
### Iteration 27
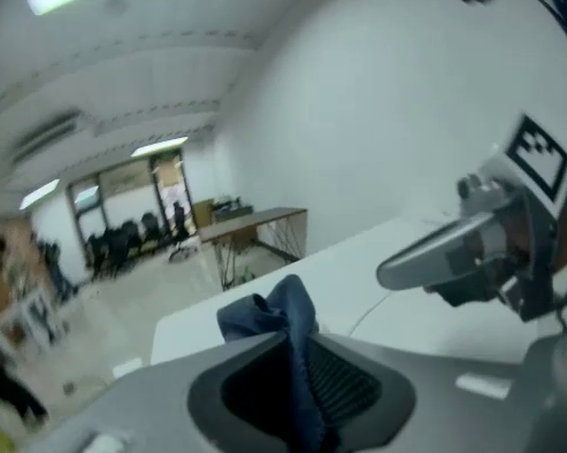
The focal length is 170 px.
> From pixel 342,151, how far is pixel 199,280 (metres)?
2.28
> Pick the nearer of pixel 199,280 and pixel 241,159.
pixel 199,280
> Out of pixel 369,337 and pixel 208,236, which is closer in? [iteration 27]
pixel 369,337
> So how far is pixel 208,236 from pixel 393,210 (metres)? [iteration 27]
1.31

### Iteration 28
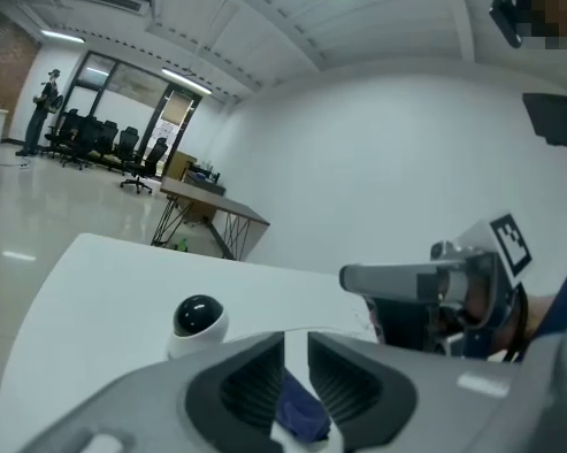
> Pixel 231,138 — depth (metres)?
3.22
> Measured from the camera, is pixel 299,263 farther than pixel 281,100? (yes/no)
No.
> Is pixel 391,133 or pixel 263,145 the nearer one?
pixel 391,133
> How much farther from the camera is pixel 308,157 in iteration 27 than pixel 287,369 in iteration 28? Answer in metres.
1.22
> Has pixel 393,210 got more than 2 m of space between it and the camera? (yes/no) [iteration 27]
No.
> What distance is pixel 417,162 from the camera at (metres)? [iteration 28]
0.88
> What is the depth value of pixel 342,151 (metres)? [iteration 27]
1.15
